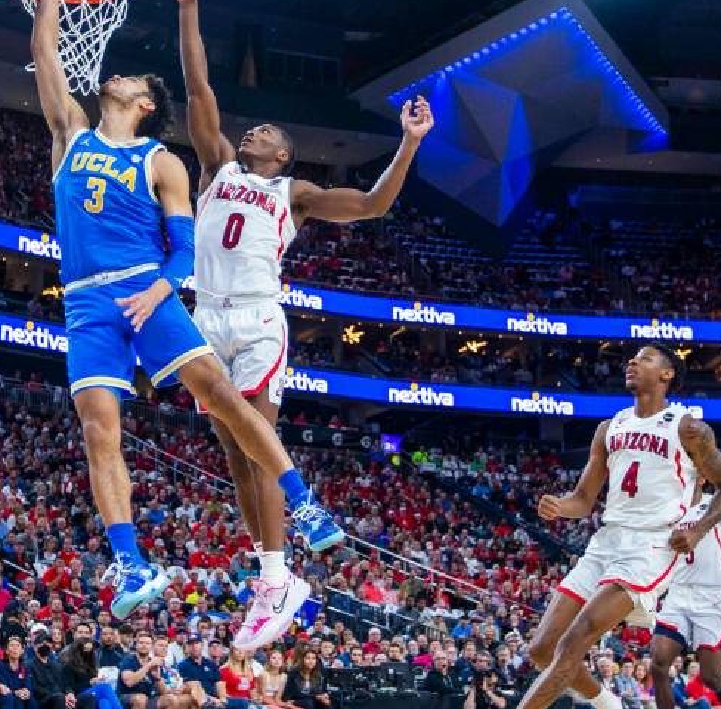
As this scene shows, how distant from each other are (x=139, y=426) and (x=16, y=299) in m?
5.93

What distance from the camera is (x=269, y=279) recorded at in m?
6.98

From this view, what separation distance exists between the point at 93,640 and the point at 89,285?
9.93m

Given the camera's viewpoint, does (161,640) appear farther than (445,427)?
No

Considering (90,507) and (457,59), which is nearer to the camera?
(90,507)

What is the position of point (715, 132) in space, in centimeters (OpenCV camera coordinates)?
(1227, -769, 4604)

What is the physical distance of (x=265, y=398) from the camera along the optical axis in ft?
22.5

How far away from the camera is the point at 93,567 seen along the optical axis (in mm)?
19537

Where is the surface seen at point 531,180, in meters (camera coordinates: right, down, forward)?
(5.85, -5.95, 45.54)

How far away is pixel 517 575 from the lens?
93.6 feet

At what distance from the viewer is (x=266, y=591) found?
662cm

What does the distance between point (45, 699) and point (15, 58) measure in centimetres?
2782

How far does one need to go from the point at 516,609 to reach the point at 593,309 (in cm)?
1962

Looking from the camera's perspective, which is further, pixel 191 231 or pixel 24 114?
pixel 24 114

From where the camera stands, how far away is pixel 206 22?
43207 mm

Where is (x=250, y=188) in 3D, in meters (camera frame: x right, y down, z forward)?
(-0.58, -0.88, 6.98)

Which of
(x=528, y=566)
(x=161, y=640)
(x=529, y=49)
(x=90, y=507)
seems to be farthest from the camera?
(x=529, y=49)

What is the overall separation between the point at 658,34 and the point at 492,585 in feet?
86.0

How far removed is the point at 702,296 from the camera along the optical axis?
4470 centimetres

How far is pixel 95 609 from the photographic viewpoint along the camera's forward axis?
57.3ft

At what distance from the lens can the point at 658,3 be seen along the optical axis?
147ft

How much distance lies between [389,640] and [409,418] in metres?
23.2

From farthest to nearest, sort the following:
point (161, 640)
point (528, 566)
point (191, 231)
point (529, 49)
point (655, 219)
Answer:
point (655, 219), point (529, 49), point (528, 566), point (161, 640), point (191, 231)
